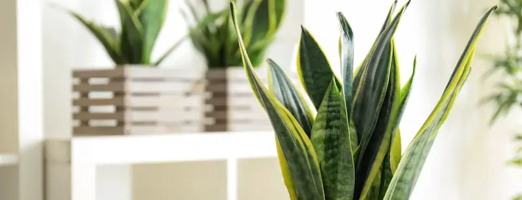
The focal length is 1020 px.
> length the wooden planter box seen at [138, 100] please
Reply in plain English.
around 0.7 ft
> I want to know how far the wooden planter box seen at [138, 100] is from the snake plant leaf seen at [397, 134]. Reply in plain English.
I'd say 1.5 ft.
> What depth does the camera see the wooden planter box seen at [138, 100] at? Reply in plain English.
5.2 ft, roughly.
